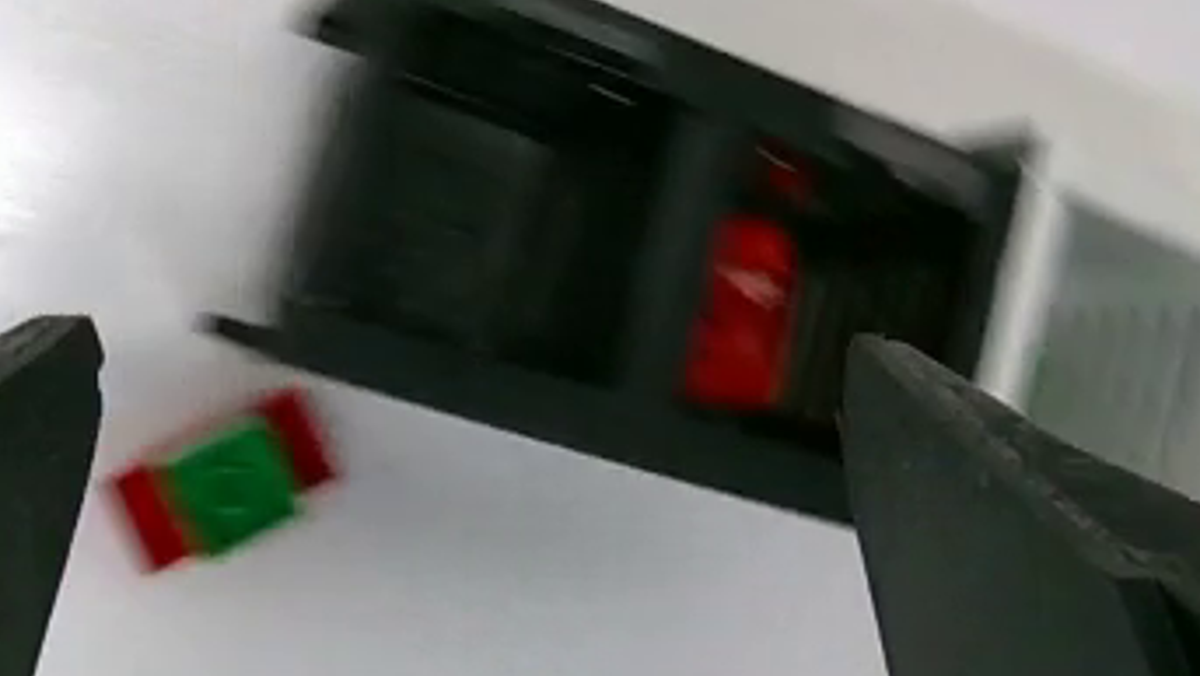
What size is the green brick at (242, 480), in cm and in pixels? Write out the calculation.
Physical span ~ 3.4 cm
Opposite edges: (179, 514), (284, 458)
Span in pixels = sqrt((284 - 179)**2 + (514 - 458)**2) = 119 px
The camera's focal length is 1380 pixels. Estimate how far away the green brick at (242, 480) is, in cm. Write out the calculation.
Depth = focal length * physical span / span in pixels = 1380 * 3.4 / 119 = 39.4 cm
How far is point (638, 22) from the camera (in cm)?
34.5
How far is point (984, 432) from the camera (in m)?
0.110
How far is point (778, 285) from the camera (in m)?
0.449
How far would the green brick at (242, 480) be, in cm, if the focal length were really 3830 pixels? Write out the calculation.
Depth = focal length * physical span / span in pixels = 3830 * 3.4 / 119 = 109.4 cm
